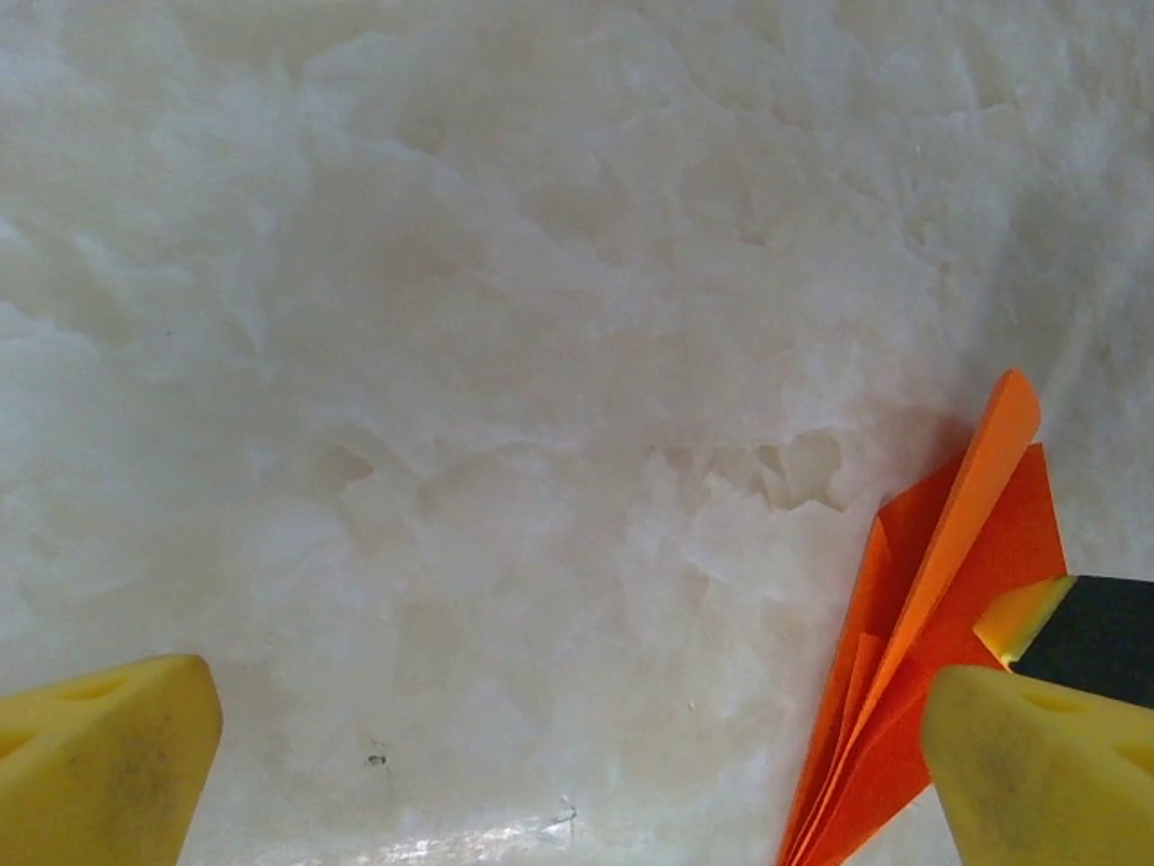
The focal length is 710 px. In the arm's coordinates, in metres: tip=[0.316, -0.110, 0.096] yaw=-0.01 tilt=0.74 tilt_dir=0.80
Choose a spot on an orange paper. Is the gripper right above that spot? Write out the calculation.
Orange paper: at (967, 536)
Going straight down, the gripper lands at: (378, 603)
Error right in the image ≈ 0.212 m
Error up in the image ≈ 0.009 m
Image right, in the arm's axes = (cos(yaw), sin(yaw)) = (cos(-0.01), sin(-0.01)) = (1.000, -0.010)
Image up, in the arm's axes = (-sin(yaw), cos(yaw)) = (0.010, 1.000)
Move = error right × image right + error up × image up = 0.212 × (1.000, -0.010) + 0.009 × (0.010, 1.000) = (0.212, 0.007) m
New position = tip + move = (0.316, -0.110) + (0.212, 0.007) = (0.528, -0.103) m
Distance to move = √(0.212² + 0.007²) = 0.212 m
Lined up (within 0.02 m)? 0.212 ≥ 0.02, so no
